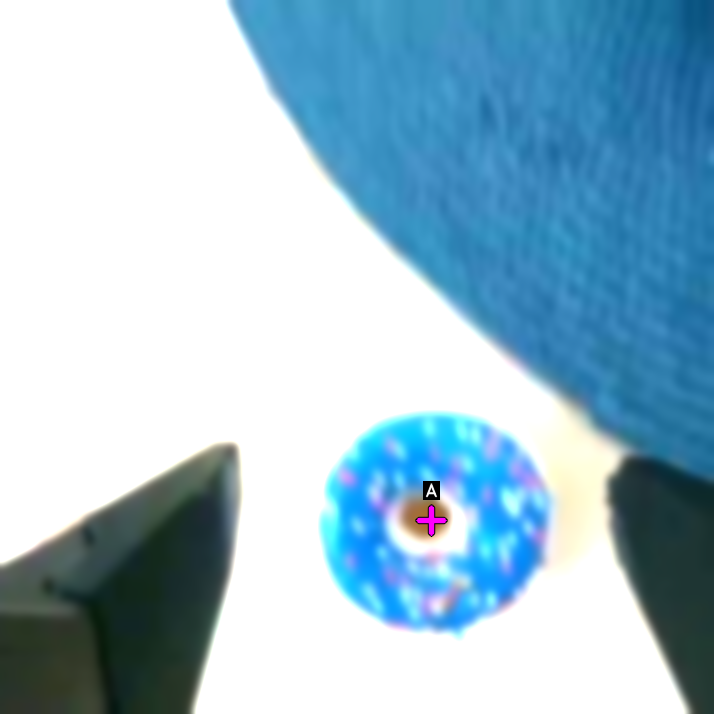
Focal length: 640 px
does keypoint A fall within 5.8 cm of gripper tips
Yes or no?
Yes.
